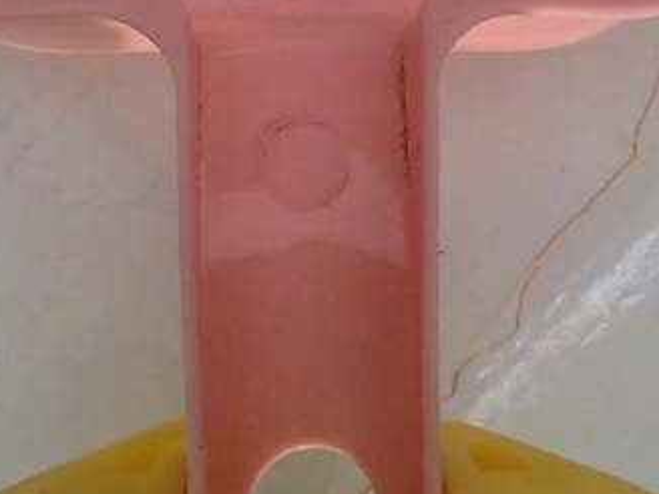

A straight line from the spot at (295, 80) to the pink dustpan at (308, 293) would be 0.022 m long.
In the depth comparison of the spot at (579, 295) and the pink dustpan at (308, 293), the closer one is the pink dustpan at (308, 293).
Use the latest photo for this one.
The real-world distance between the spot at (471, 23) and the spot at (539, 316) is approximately 0.058 m.
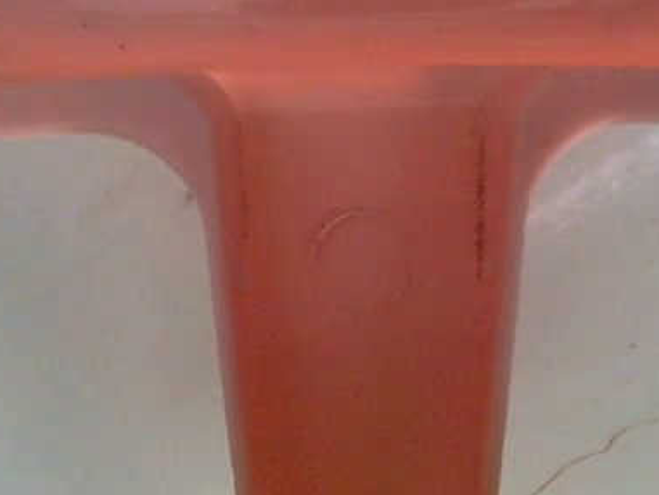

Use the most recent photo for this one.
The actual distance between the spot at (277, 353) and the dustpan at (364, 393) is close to 0.009 m.
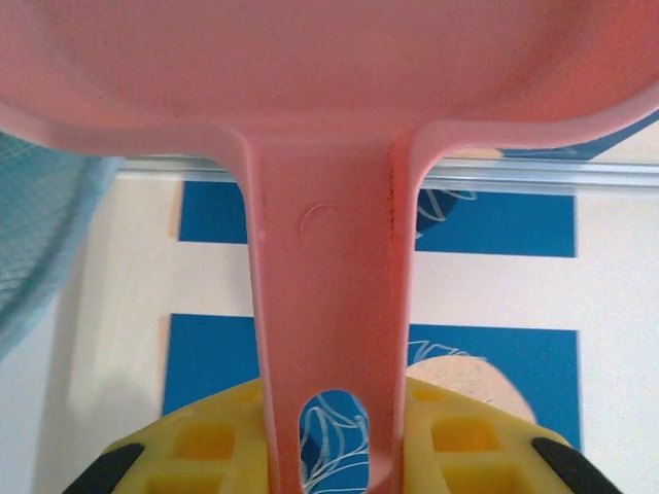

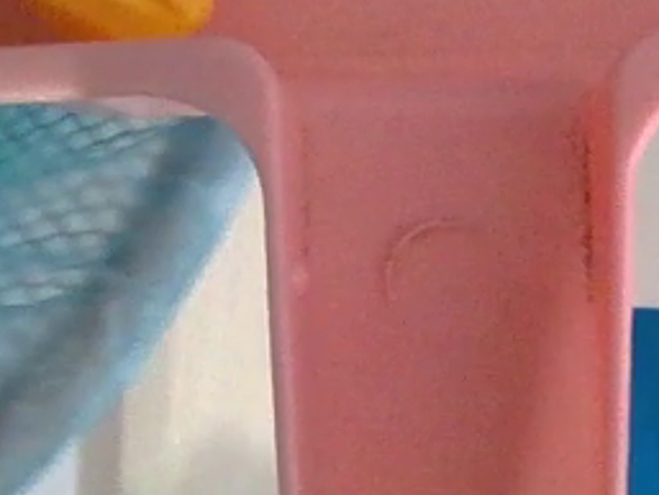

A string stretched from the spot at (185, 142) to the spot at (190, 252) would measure 0.015 m.
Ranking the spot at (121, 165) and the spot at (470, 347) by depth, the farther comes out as the spot at (121, 165).
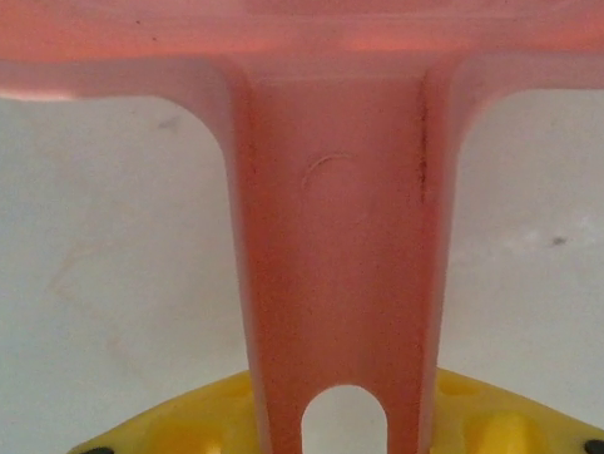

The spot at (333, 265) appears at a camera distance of 0.064 m.
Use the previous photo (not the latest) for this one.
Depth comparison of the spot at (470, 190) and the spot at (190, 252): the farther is the spot at (190, 252).
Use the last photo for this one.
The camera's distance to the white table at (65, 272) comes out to 0.110 m.
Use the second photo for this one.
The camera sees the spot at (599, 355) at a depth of 0.107 m.
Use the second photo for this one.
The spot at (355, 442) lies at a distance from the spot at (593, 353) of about 0.056 m.
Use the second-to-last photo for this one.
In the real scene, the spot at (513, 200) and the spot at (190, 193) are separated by 0.053 m, point to point.
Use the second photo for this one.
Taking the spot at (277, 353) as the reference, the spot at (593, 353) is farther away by 0.043 m.
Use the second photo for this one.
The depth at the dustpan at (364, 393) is 0.066 m.
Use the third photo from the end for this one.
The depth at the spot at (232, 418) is 0.073 m.
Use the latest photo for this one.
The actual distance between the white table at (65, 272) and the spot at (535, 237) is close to 0.101 m.
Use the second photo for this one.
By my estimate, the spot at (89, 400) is 0.111 m from the camera.
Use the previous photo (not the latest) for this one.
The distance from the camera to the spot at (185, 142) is 0.123 m.
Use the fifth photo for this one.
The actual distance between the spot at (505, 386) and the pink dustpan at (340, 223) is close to 0.078 m.
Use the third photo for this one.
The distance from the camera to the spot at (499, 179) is 0.623 m.
